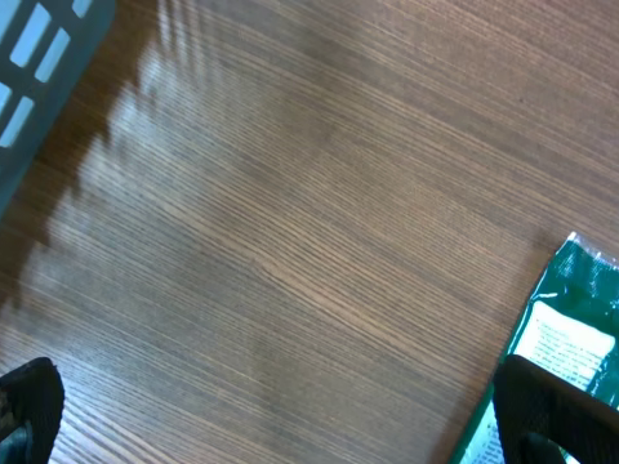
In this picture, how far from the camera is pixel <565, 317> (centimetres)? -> 26.5 cm.
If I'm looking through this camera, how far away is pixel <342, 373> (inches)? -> 10.2 in.
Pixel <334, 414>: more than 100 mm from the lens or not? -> Yep.
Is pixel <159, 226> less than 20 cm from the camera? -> Nope.
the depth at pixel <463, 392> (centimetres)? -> 26.5 cm.
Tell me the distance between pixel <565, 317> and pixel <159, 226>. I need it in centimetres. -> 25.5 cm.
